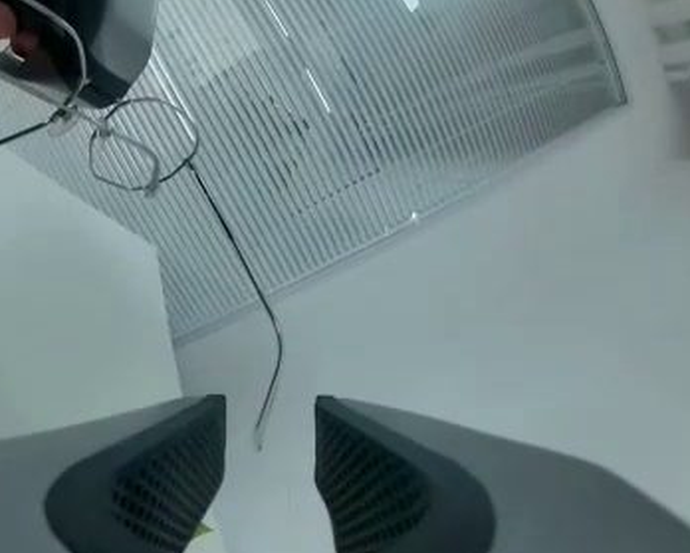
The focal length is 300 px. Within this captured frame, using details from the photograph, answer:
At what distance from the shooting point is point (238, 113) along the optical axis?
1.832 feet

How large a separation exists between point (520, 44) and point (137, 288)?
110.1 cm

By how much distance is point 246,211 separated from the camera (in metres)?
0.642

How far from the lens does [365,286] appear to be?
0.700 metres

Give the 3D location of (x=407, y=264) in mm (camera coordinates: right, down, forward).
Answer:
(144, -26, 703)

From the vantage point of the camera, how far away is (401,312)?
66.9 centimetres

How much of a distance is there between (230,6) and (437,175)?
0.612 m

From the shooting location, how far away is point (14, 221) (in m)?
0.291

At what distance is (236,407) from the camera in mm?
638

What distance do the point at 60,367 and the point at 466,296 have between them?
0.757 metres

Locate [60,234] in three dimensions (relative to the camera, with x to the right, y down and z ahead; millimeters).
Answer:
(-496, -65, 375)

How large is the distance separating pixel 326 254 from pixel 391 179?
0.235m

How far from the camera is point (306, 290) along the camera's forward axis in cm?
71.5

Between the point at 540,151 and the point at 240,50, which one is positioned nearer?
the point at 240,50

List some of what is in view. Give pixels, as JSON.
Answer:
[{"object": "glasses", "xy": [232, 252]}]

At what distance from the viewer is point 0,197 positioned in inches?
10.66

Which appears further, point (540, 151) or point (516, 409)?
point (540, 151)
